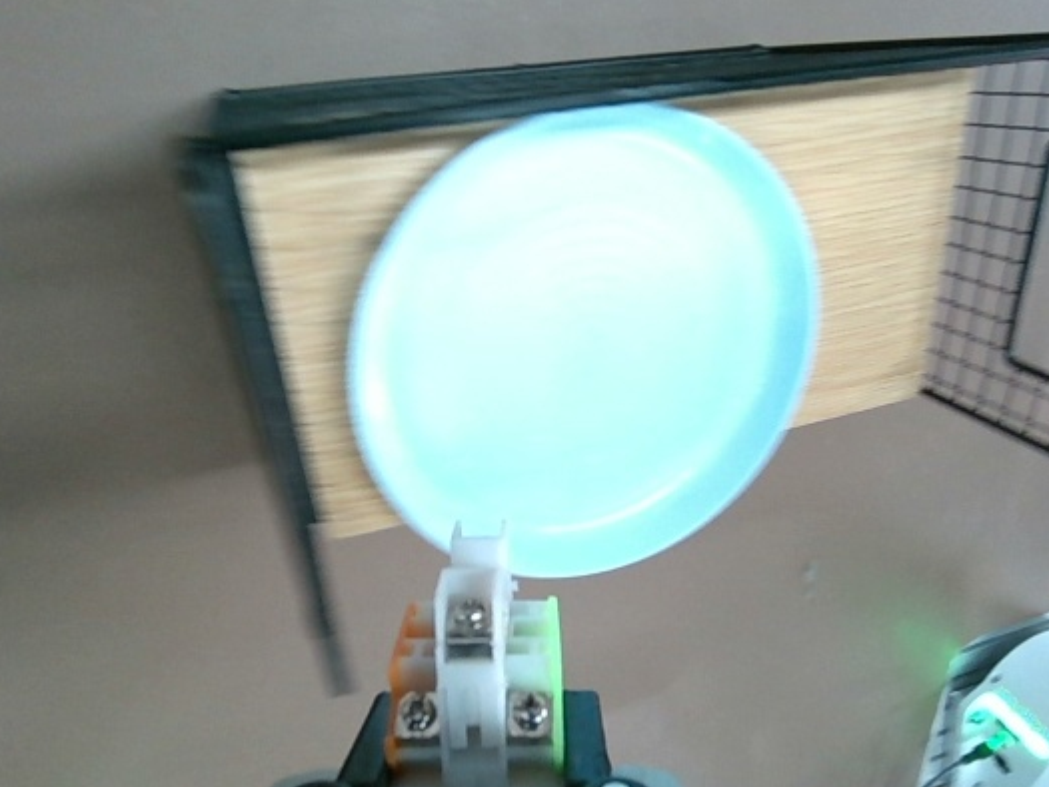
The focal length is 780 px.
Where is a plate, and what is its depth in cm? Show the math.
Position in the image: (580, 344)
Edge pixels: (582, 110), (582, 574)
Span in the image = 574 - 110 = 464 px
True span: about 18.4 cm
Depth = focal length * true span / span in the image = 780 * 18.4 / 464 = 30.9 cm
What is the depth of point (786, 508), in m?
0.612
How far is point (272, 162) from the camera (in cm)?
23.9
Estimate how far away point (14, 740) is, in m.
0.472
